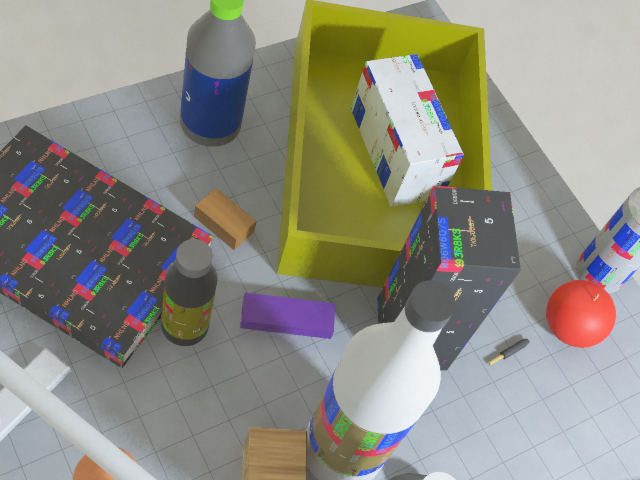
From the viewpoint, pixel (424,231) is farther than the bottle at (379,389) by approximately 11.6 centimetres.
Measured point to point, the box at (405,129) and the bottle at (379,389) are 35.8 centimetres apart.
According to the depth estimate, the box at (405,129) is 99.0 centimetres from the camera.
